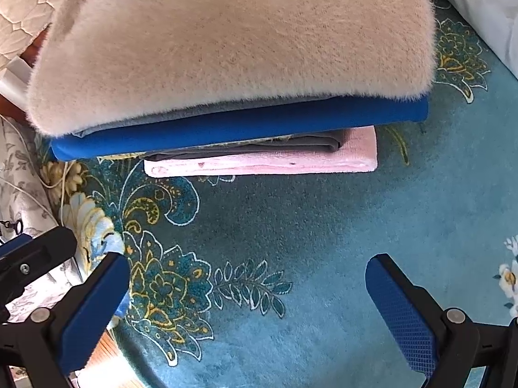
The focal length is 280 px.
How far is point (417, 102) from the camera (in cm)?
20.1
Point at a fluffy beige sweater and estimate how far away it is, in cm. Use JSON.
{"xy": [240, 29], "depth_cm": 14.3}
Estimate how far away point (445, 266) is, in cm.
27.6
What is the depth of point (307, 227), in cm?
33.2
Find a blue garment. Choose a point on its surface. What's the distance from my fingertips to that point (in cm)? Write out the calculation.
Where the fingertips would meet: at (247, 248), depth ≈ 12.9 cm
Blue garment: at (240, 127), depth ≈ 22.6 cm
Ahead = object depth - fingertip depth = 22.6 - 12.9 = 9.7 cm
Right of the fingertips ≈ -0.5 cm
Down from the fingertips ≈ -7.1 cm
Total distance = √(ahead² + right² + down²) = √(9.7² + (-0.5)² + (-7.1)²) = 12.0 cm
